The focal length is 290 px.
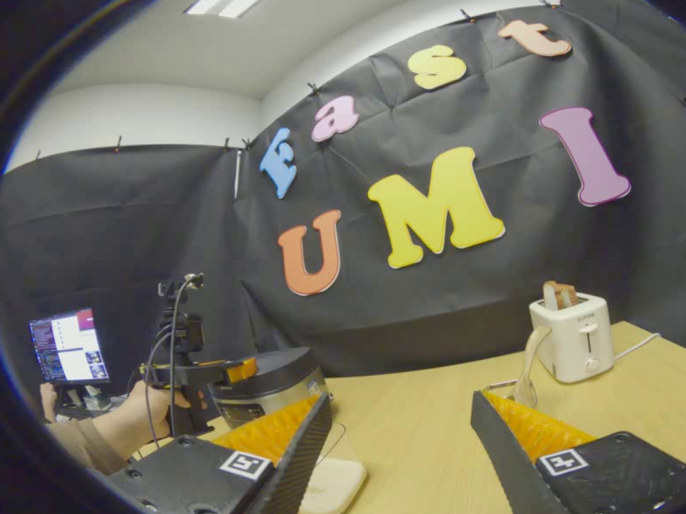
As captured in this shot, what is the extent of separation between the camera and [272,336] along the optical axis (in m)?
1.134

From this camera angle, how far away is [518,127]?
612 mm

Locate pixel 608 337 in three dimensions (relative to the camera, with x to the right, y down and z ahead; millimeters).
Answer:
(468, 148, 327)

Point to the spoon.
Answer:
(528, 370)

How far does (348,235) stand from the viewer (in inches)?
36.98

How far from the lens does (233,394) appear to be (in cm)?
45.0

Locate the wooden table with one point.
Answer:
[417, 407]

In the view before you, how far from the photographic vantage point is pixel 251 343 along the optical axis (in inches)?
46.88

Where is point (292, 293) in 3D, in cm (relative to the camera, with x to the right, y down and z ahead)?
(-19.3, 15.1, 107.9)

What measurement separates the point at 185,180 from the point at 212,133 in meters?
0.489

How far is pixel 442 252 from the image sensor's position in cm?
74.7

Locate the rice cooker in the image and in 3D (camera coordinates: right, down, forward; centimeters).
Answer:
(272, 382), at (-13.6, 24.9, 46.5)

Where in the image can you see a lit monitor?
(70, 345)

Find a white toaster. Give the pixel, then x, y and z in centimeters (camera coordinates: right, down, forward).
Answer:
(577,341), at (39.6, 15.3, 34.8)

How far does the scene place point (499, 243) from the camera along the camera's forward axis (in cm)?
65.4

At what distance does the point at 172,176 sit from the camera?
120.8 cm

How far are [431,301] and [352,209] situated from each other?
42.5 cm

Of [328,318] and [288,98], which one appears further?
[288,98]

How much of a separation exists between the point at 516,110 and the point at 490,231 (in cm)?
42.6

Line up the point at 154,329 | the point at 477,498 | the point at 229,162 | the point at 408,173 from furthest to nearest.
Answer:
the point at 229,162
the point at 154,329
the point at 408,173
the point at 477,498

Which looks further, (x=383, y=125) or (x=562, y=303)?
(x=383, y=125)

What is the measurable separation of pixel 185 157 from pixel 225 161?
0.748 ft
